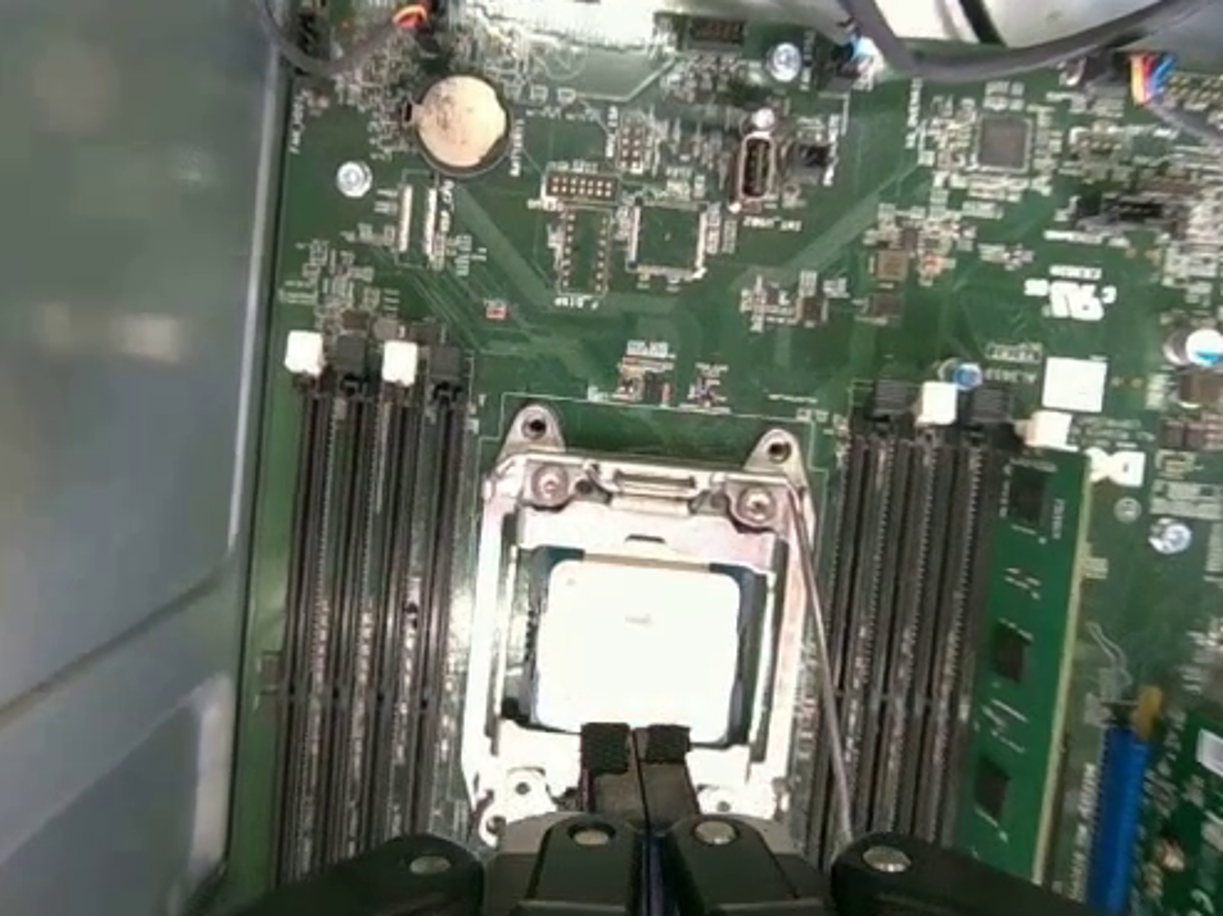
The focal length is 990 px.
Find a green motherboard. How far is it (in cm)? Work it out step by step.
Location: (680, 239)
Edge pixels: (803, 31), (803, 842)
Apparent size = 842 - 31 = 811 px
Actual size: about 18.7 cm
Distance = focal length * actual size / apparent size = 990 * 18.7 / 811 = 22.8 cm
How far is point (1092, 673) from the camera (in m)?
0.227
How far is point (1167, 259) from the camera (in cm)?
22.3
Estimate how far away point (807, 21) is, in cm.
23.1
